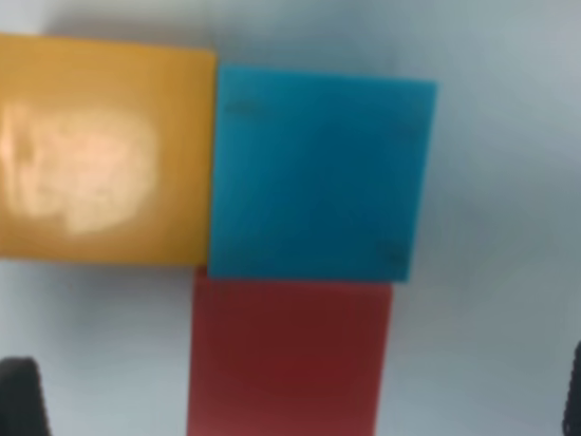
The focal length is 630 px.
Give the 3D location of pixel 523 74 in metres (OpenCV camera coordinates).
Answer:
(0.057, -0.035, 0.159)

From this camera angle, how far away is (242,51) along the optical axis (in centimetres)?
15.3

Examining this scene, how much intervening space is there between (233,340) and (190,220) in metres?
0.028

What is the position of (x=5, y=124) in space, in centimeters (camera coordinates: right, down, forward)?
(-5.2, -1.7, 11.7)

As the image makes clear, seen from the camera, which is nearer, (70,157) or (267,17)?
(70,157)

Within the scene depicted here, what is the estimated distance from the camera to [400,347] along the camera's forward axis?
174mm

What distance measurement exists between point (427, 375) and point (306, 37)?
0.096 meters

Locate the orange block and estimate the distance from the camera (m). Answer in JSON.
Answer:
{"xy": [96, 149], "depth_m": 0.120}

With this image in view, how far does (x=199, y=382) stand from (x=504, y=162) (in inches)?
3.68

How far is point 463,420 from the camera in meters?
0.181

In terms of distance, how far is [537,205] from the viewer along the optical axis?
0.168 m

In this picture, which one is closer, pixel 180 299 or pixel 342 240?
pixel 342 240

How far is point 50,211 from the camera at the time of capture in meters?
0.121

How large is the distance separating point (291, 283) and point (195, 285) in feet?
0.064

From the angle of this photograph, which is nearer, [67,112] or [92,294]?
[67,112]

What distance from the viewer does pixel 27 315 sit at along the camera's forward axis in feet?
0.544

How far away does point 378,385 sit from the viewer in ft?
0.456

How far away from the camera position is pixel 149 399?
174 millimetres

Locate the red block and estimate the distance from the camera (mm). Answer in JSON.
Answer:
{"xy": [285, 365], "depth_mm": 135}

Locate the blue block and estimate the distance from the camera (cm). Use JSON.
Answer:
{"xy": [317, 175], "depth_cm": 12.3}
